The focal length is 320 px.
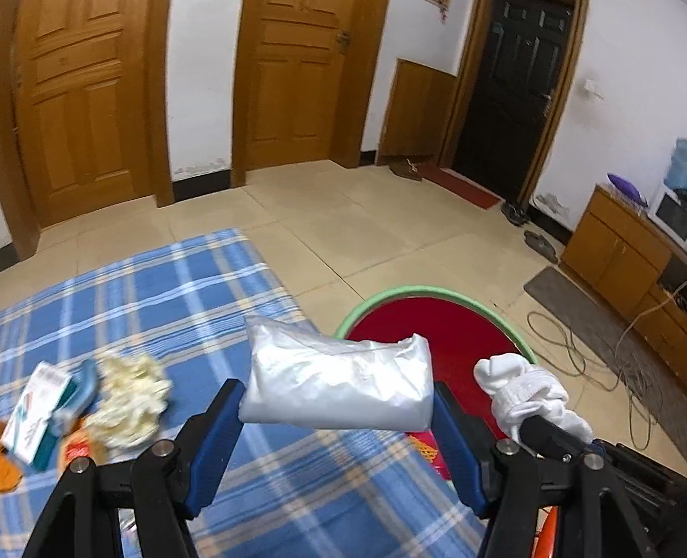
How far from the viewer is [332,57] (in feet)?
5.890

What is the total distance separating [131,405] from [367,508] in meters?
0.174

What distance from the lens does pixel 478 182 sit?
8.527 ft

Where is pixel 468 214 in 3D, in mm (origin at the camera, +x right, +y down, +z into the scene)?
(835, -442, 1974)

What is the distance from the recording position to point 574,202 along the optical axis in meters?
1.845

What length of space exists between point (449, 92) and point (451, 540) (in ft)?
9.622

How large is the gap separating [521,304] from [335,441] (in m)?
1.375

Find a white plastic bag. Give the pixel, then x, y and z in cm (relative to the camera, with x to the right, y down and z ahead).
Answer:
[338, 384], at (-0.2, 3.5, 10.0)

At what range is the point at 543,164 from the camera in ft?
6.465

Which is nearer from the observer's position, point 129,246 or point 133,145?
point 129,246

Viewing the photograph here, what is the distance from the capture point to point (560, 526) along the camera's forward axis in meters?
0.049

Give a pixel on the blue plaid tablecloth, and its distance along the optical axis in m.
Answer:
(292, 518), 0.158 m

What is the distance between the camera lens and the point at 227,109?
1436mm

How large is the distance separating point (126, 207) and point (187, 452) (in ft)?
6.256

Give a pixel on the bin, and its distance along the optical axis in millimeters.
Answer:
[369,302], 350 millimeters

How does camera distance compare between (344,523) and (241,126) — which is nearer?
(344,523)

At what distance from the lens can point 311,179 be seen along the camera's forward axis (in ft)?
6.538

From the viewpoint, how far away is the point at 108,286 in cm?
28.9

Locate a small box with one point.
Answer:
(37, 410)

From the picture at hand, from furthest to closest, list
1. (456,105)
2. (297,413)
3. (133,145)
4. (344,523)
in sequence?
(456,105) → (133,145) → (344,523) → (297,413)

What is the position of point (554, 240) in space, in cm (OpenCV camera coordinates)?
(159.9, -32.1, 200.5)

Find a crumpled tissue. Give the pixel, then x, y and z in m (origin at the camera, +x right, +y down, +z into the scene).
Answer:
(130, 405), at (-0.144, 0.082, 0.165)
